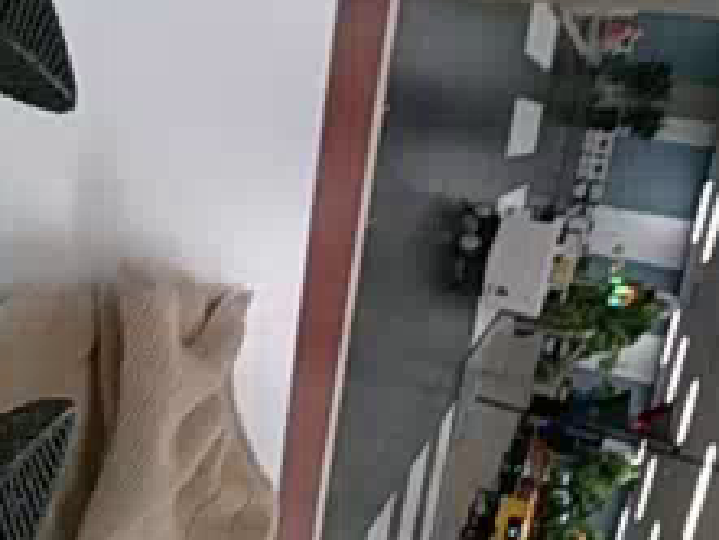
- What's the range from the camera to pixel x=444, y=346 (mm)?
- approximately 5588 mm
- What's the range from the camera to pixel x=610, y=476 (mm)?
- approximately 10301 mm
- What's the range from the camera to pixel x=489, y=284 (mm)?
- approximately 5062 mm
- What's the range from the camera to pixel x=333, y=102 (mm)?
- approximately 2556 mm
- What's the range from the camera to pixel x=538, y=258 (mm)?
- approximately 4930 mm
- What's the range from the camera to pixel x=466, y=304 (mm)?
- approximately 6123 mm
